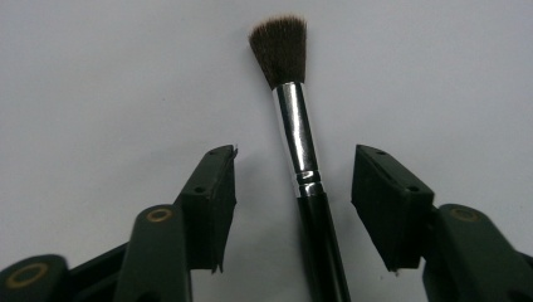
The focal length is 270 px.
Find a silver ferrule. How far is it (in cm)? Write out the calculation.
Pixel: (289, 92)
Edges: (287, 83), (308, 195)
Span in the image = sqrt((308 - 287)**2 + (195 - 83)**2) = 114 px
True span ~ 4.7 cm
Distance from the camera = focal length * true span / span in the image = 270 * 4.7 / 114 = 11.1 cm
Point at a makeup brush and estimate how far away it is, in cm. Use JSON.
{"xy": [277, 38], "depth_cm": 10.9}
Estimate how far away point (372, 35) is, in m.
0.12
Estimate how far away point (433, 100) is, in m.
0.12
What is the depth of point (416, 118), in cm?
11.7
